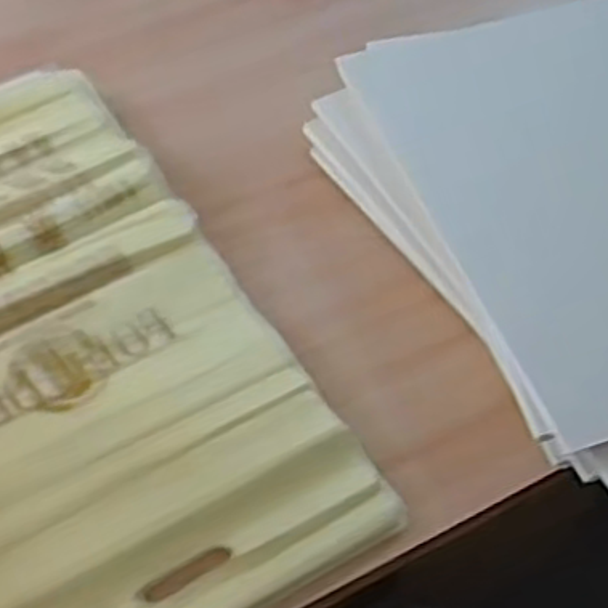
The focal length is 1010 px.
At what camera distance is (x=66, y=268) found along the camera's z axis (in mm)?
717

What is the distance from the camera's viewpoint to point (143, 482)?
2.094 ft

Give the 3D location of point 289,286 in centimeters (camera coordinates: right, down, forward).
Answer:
(-1.2, -1.3, 77.9)

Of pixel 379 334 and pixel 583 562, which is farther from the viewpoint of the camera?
pixel 583 562

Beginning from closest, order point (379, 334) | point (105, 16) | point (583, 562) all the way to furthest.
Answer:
1. point (379, 334)
2. point (105, 16)
3. point (583, 562)

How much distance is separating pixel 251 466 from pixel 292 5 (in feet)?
1.50

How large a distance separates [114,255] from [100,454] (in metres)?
0.15

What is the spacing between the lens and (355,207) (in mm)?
805

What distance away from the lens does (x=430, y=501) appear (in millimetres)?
684

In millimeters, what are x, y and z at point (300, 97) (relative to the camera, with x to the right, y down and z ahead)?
(-4, -170, 856)

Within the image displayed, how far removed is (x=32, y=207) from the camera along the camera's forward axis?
2.399 ft

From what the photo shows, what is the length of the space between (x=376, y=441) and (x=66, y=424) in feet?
0.71

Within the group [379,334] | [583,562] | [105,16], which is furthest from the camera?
[583,562]

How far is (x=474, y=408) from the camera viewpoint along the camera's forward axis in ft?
2.33

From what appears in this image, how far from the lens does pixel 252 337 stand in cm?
70.7

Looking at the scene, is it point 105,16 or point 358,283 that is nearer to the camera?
point 358,283

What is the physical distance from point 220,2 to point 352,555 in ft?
1.71

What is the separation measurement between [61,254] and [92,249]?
0.02m

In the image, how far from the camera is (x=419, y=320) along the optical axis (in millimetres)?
752

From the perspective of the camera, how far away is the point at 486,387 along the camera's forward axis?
714 millimetres

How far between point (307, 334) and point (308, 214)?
0.11m

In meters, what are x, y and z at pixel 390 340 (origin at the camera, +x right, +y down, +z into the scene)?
(0.062, 0.028, 0.744)
